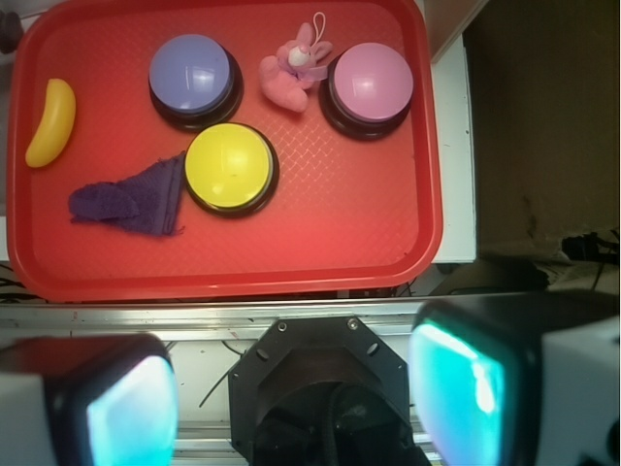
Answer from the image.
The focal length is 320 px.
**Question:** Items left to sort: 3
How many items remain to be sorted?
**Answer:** There are 3 items left to sort.

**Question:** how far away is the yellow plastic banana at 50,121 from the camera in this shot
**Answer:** around 272 millimetres

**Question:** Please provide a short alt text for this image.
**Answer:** A robot's view of a red tray with assorted colourful objects on it.

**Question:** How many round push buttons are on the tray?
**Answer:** Three buttons

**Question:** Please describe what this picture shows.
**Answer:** The picture shows an overhead view of a red tray holding round push buttons, a toy banana, a pink plush toy and a purple cloth, with gripper fingers visible at the lower edge.

